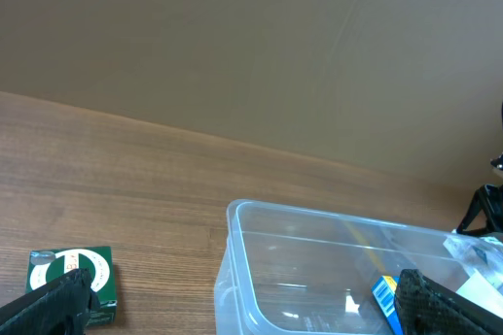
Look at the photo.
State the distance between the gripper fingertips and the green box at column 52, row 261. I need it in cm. From the fingertips, the distance to the green box at column 52, row 261 comes to 22.7 cm.
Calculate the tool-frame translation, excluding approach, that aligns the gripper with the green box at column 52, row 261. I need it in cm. In the end effector's frame, pointing the fingers straight at the green box at column 52, row 261 calls for a shift of 15.8 cm left and 10.5 cm down.
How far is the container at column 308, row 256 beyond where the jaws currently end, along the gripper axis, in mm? To be level with the container at column 308, row 256, the gripper must still advance 187 mm.
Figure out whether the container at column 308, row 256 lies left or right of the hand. With respect to the fingers, the container at column 308, row 256 is located on the right.
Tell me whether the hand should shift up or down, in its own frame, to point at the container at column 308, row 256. For pointing at the container at column 308, row 256, the required vertical shift in gripper coordinates is down.
